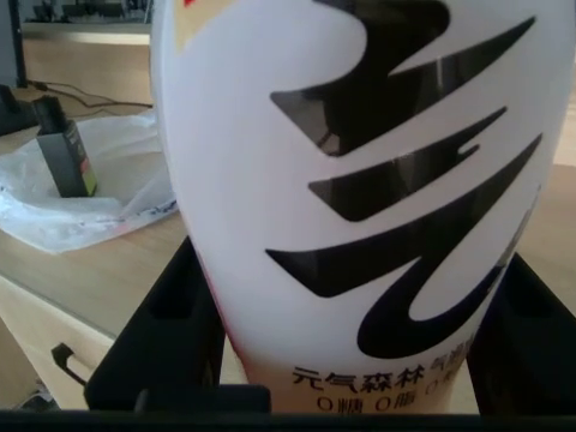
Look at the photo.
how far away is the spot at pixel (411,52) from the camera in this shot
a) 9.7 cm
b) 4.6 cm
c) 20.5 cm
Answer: b
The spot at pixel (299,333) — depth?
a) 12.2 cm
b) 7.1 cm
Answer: b
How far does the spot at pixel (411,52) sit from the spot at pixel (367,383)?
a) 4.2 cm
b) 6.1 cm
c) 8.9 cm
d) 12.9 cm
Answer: b
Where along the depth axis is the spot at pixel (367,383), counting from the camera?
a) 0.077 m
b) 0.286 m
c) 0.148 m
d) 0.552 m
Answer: a
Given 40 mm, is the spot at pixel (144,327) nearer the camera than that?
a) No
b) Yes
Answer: a
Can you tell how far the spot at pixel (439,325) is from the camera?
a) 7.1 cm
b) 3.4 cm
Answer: a
